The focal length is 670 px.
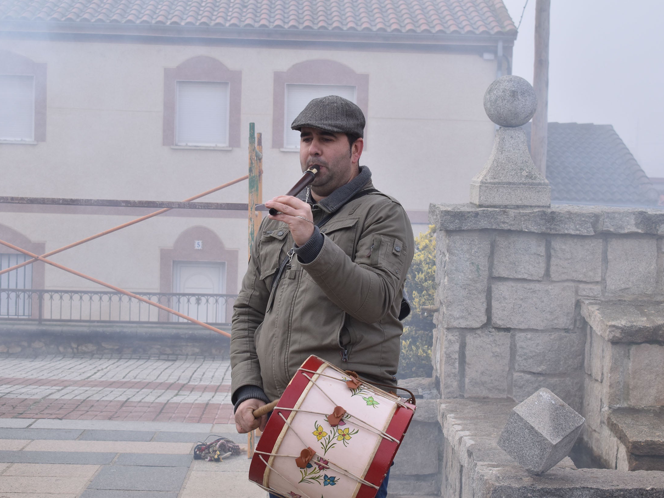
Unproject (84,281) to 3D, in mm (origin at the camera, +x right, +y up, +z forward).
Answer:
(-4285, -565, 11670)

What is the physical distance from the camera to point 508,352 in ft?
12.4

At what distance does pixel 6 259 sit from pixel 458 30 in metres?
8.88

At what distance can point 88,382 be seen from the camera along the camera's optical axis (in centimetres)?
748

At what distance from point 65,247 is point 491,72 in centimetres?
798

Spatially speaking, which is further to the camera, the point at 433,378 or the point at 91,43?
the point at 91,43

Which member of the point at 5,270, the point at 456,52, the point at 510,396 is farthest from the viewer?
the point at 456,52

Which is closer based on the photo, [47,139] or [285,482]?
[285,482]

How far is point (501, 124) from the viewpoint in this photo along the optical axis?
404cm

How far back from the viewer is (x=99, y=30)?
38.0ft

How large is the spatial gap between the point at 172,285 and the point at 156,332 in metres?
2.17

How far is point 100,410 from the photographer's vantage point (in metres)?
5.95

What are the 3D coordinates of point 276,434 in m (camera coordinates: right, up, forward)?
(-0.15, -0.51, 1.84)

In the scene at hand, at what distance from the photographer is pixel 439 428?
416 centimetres

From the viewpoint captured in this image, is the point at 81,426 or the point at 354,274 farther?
the point at 81,426

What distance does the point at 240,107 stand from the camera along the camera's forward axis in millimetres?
11805

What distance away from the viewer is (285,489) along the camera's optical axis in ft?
6.15

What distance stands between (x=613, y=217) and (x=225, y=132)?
915 centimetres

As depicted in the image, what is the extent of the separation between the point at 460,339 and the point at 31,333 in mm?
8002

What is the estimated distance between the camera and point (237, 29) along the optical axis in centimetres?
1155

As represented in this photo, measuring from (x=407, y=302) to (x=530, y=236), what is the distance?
184cm

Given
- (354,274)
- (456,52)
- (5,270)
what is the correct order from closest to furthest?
(354,274)
(5,270)
(456,52)

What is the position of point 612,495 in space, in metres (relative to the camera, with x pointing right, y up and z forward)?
(1.05, -0.92, 2.49)
